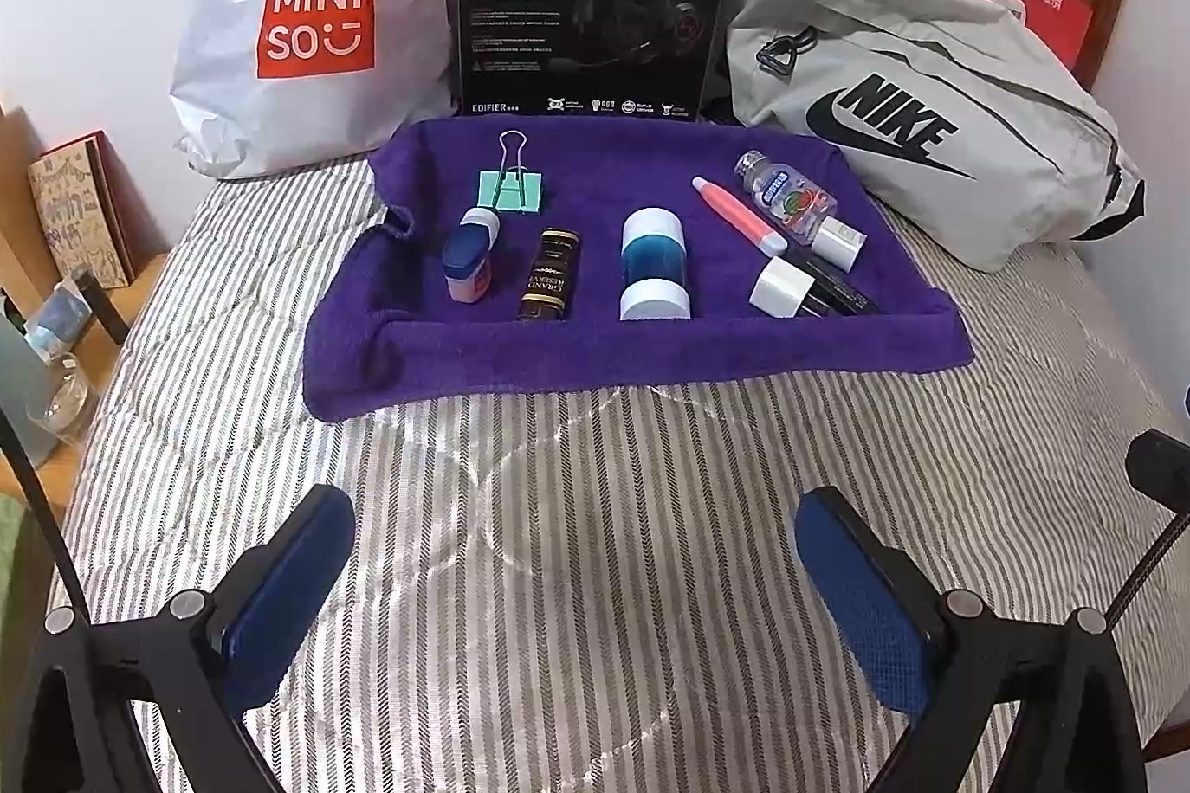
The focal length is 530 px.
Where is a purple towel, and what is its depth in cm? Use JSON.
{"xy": [637, 351], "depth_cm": 24.9}
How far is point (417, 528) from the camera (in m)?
0.212
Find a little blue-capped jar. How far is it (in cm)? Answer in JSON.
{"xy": [468, 265], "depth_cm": 26.5}
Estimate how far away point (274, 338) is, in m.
0.273
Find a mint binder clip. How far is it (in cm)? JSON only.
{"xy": [511, 187], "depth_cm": 33.8}
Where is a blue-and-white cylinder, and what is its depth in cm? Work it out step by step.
Position in the image: (654, 265)
Edges: (622, 265), (685, 262)
Span in the image = sqrt((685 - 622)^2 + (265 - 262)^2) = 63 px
True span: about 3.3 cm
Depth = focal length * true span / span in the image = 530 * 3.3 / 63 = 27.8 cm
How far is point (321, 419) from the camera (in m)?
0.238
